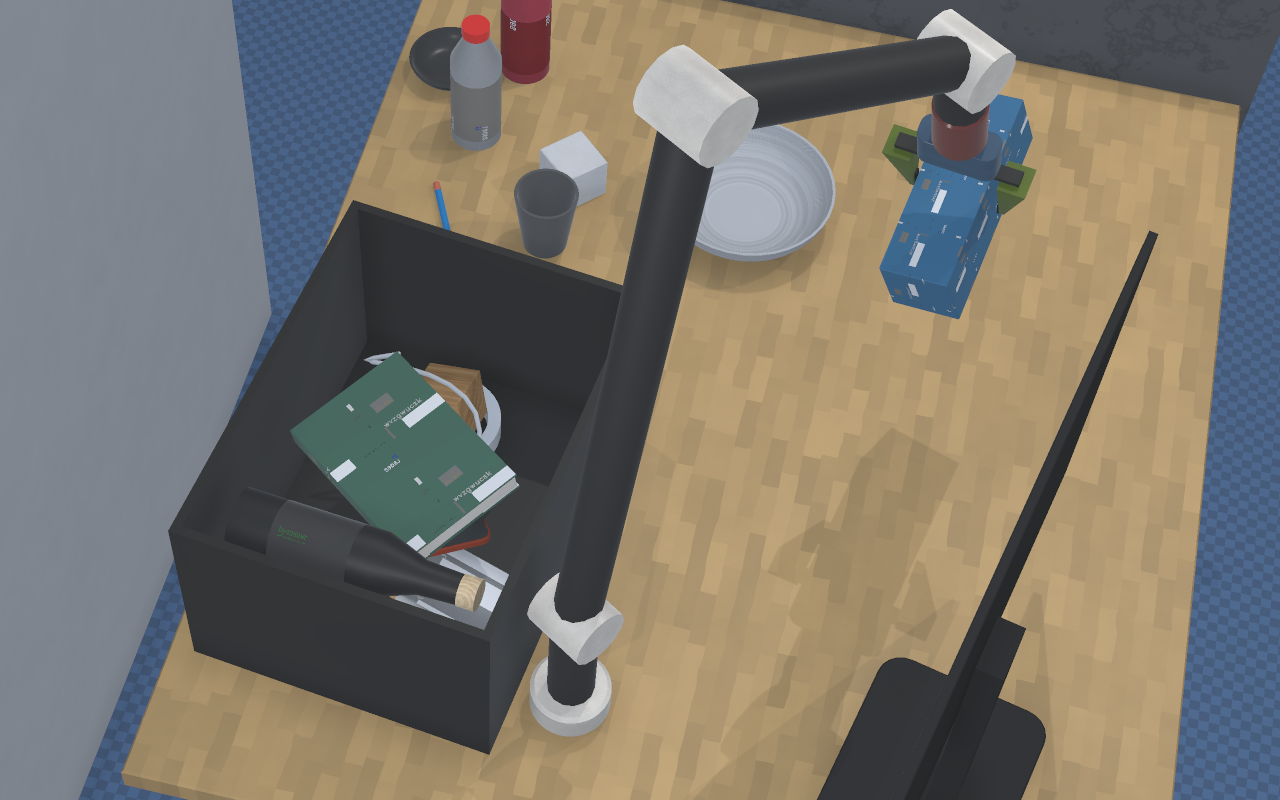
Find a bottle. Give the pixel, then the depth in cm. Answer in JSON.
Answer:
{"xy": [344, 550], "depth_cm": 200.5}

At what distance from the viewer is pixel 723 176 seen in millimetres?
2531

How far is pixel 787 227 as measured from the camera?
2495mm

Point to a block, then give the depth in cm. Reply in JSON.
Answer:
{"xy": [577, 164], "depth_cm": 246.6}

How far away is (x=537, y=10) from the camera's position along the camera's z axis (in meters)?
2.50

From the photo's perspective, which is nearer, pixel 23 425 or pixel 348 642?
pixel 348 642

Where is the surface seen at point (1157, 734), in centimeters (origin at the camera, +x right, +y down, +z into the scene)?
(49.2, 31.8, 217.7)

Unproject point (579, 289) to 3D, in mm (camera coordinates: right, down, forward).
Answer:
(-58, -105, 2181)

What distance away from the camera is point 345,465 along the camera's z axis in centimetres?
210.7

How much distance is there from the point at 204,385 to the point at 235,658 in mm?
1080

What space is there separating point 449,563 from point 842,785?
16.49 inches

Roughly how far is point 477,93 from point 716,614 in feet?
2.10

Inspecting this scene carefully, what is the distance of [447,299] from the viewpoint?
2.27 m

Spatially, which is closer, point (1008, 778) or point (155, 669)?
point (1008, 778)

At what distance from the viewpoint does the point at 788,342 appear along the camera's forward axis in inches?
95.03

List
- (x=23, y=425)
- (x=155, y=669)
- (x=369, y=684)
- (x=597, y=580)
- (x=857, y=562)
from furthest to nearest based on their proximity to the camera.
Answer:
(x=155, y=669) → (x=23, y=425) → (x=857, y=562) → (x=369, y=684) → (x=597, y=580)

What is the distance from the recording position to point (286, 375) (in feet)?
7.05

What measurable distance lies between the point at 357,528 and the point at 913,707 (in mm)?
558

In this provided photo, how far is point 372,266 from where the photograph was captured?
89.34 inches
